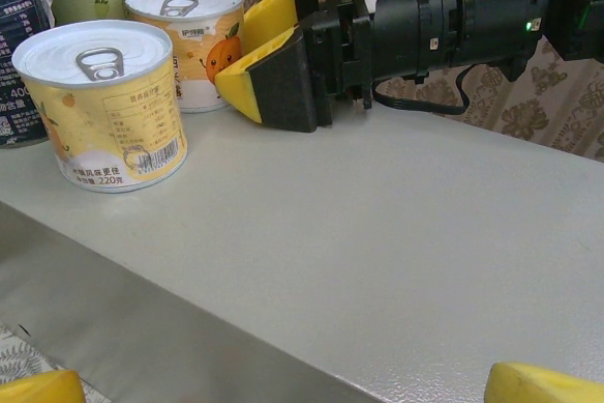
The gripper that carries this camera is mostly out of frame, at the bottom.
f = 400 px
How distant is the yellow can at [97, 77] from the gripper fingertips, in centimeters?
About 16.2 cm
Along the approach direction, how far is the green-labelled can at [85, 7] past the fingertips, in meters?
About 0.228 m
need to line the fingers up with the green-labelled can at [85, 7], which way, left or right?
Left
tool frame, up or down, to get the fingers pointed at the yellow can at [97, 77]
Up
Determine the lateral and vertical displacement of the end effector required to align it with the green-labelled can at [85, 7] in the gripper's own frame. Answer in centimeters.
Left 12.7 cm; up 9.4 cm
